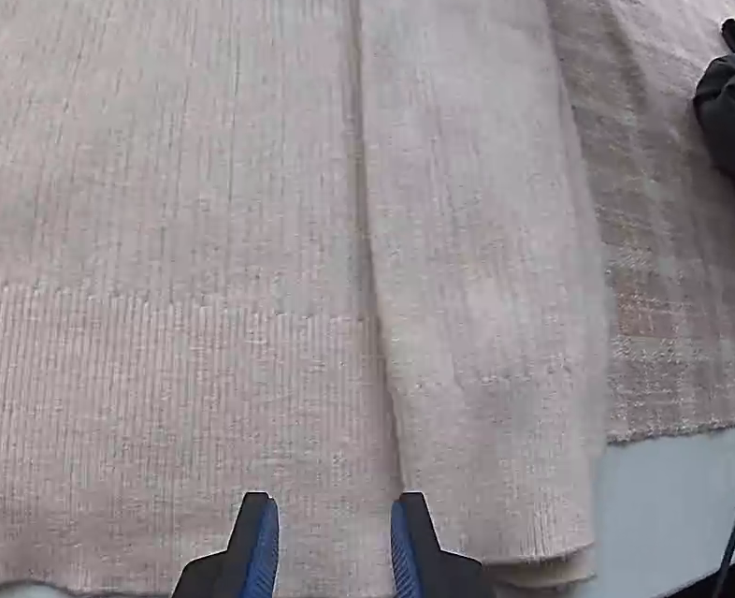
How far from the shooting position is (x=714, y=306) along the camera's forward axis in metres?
0.250

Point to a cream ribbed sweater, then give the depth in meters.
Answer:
[161, 146], 0.170 meters

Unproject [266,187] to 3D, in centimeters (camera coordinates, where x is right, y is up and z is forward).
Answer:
(-3.2, 3.6, 17.9)

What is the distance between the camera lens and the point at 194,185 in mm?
171

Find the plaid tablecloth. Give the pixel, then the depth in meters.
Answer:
[675, 193], 0.262 meters

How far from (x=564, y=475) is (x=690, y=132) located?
9.11 inches

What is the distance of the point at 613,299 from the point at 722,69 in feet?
0.599

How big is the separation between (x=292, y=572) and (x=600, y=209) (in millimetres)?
191

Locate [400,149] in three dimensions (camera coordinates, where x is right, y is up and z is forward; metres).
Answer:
(0.012, 0.052, 0.194)

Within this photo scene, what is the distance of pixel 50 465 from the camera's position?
133mm

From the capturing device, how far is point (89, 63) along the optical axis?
0.563ft

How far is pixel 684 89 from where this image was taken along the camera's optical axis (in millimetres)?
304

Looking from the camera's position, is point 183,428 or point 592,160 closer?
point 183,428

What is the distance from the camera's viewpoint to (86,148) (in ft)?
0.516

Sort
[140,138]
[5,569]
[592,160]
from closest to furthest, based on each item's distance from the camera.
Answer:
[5,569]
[140,138]
[592,160]

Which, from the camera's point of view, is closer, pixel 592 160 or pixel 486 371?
pixel 486 371

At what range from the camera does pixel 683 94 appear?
300 millimetres

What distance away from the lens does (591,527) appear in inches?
6.78

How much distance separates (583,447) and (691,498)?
0.273 ft
